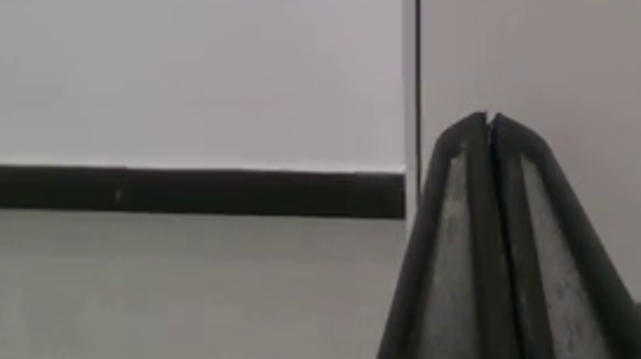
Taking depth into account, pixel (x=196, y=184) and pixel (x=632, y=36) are 616 mm apart.
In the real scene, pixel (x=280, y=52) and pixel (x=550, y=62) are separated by 404 mm, point to point.
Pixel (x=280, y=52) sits 879 mm from the camera.
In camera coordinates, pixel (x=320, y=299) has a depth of 908 mm.
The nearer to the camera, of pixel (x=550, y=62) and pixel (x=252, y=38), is pixel (x=550, y=62).
